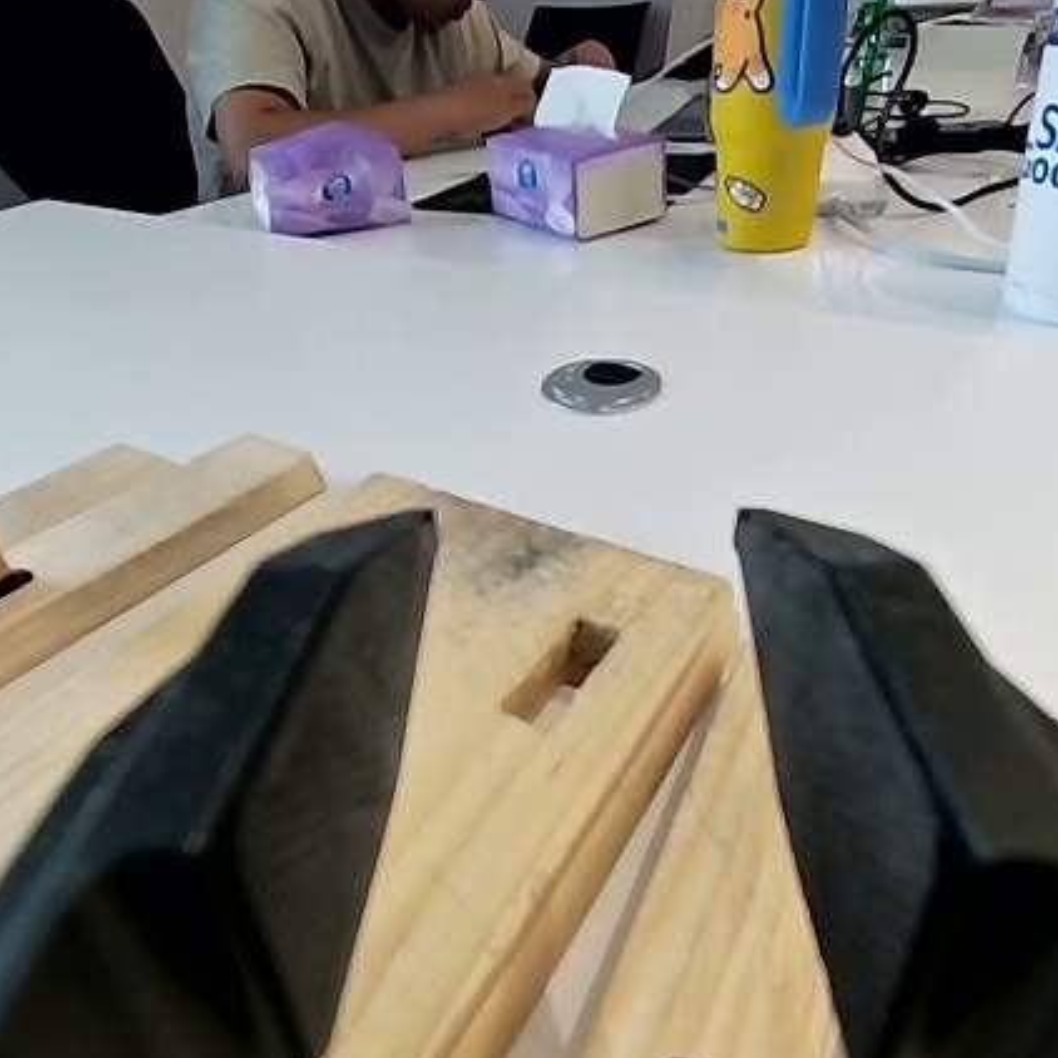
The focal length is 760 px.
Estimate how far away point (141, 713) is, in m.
0.063
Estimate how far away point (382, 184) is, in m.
0.640
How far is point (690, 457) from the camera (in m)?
0.307
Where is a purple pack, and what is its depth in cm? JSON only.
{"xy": [332, 176], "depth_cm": 62.9}
